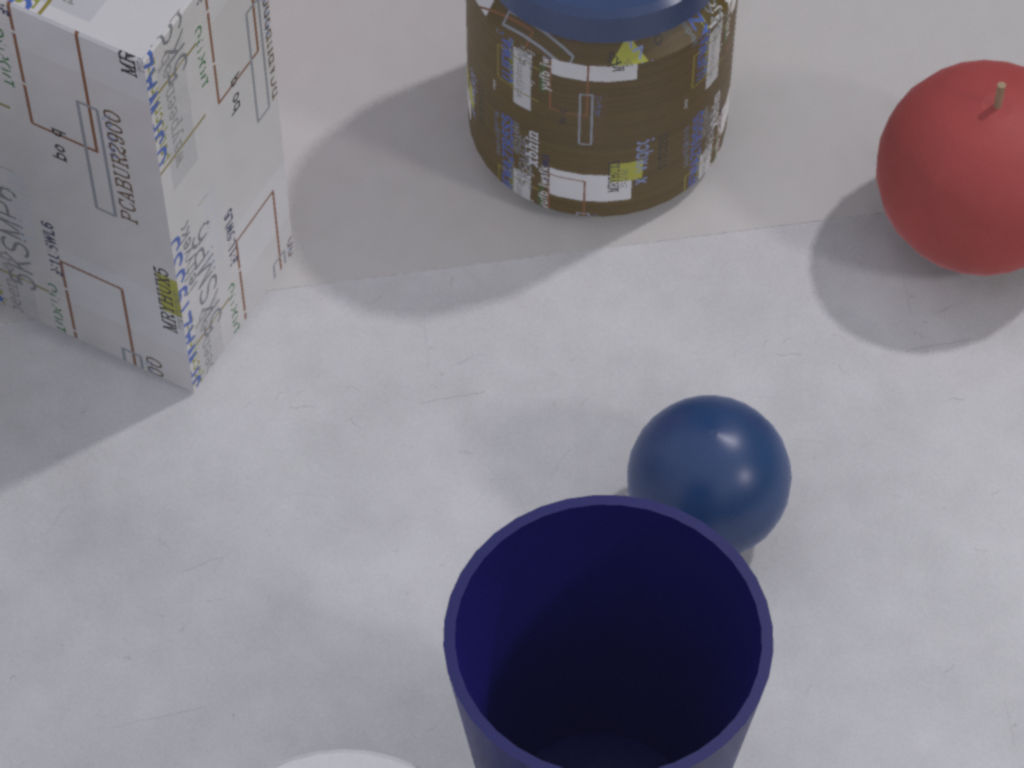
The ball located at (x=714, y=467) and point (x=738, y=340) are 90 millimeters apart.
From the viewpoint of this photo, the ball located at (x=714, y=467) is 920 millimeters away.
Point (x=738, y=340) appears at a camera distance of 1000 millimeters.
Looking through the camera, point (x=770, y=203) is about 1029 millimeters away.
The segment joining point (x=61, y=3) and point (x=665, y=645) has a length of 241 millimeters.
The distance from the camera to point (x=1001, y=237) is 973 millimeters.
